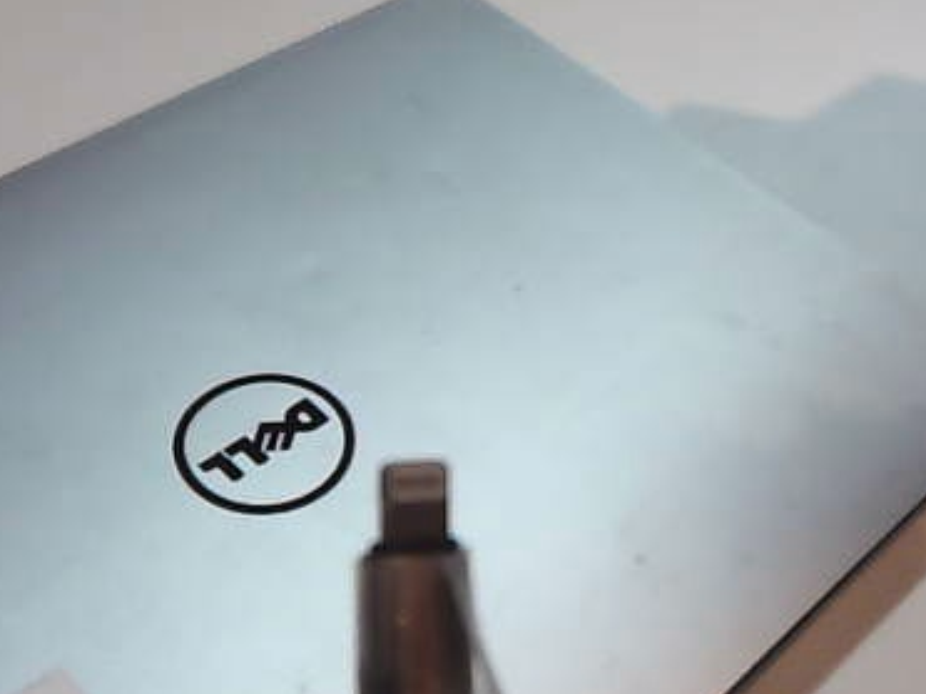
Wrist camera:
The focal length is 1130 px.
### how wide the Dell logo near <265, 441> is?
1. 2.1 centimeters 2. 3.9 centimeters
2

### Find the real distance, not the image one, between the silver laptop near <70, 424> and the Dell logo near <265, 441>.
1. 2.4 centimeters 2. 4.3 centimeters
2

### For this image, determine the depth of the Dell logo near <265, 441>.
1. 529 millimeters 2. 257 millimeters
2

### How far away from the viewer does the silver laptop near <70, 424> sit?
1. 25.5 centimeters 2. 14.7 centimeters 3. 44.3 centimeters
1

